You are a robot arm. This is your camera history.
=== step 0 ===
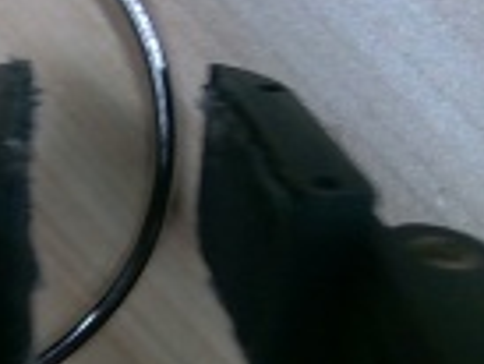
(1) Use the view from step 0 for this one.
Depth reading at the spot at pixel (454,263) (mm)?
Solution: I'd estimate 76 mm.
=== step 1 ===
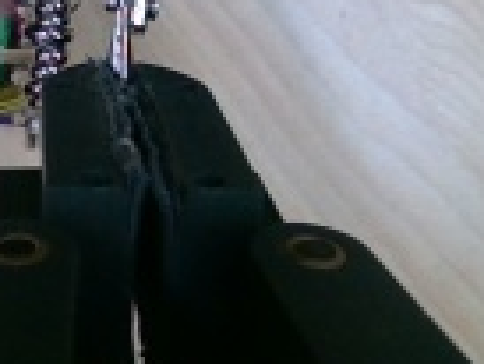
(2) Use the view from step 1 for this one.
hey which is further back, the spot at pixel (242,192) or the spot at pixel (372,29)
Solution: The spot at pixel (372,29), by depth.
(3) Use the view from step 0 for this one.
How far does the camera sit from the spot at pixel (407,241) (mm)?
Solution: Looks like 78 mm.
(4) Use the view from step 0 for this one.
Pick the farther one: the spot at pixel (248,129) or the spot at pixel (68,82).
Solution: The spot at pixel (68,82), by depth.
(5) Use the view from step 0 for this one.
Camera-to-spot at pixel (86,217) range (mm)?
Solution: Roughly 115 mm from the viewpoint.
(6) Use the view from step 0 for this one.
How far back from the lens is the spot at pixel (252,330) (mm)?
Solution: I'd estimate 84 mm.
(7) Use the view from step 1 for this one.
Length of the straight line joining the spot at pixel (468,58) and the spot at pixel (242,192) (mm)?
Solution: About 249 mm, straight-line.
